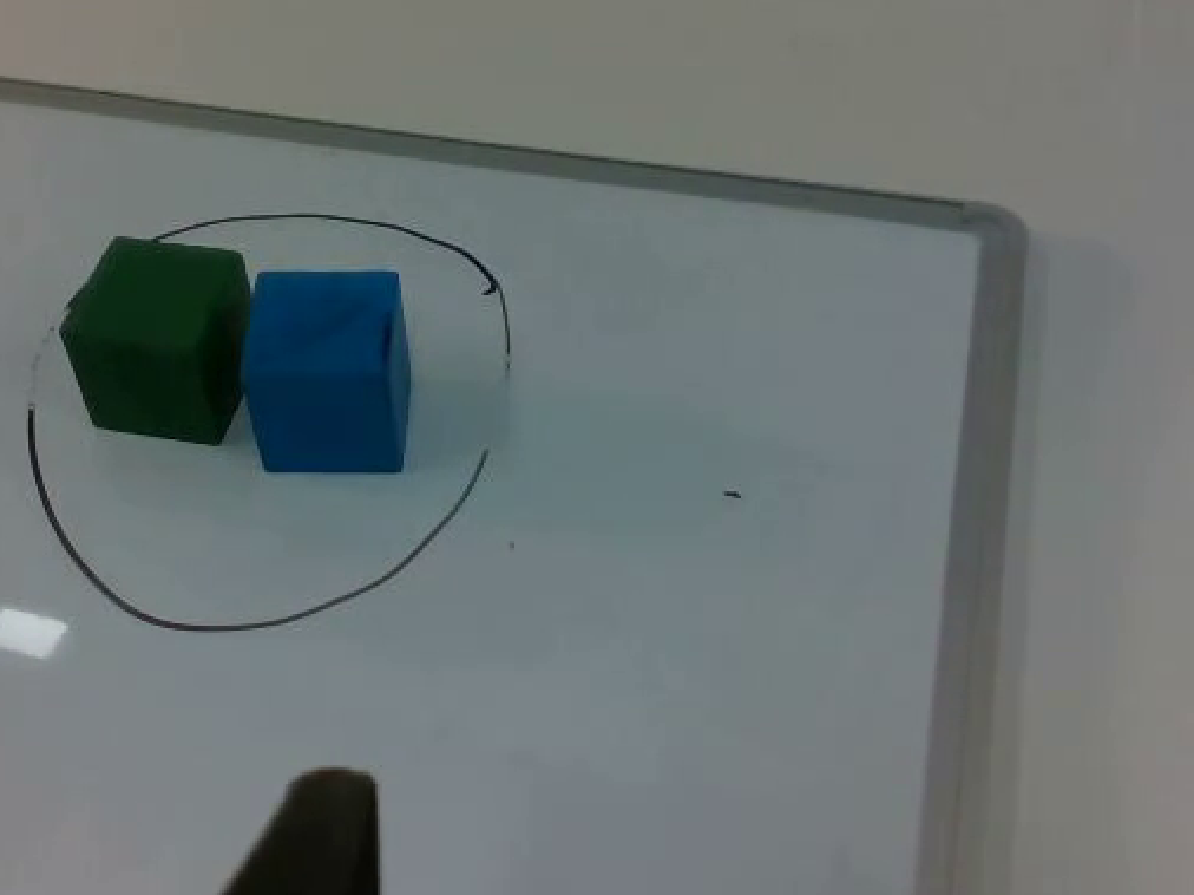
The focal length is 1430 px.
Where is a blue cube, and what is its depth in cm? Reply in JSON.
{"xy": [326, 379], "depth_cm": 45.7}
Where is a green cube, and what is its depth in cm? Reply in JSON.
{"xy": [152, 331], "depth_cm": 47.9}
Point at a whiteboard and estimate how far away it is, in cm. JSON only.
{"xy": [652, 704], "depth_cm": 43.0}
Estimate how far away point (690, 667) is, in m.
0.438
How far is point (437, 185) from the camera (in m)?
0.601
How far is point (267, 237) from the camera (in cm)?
58.6
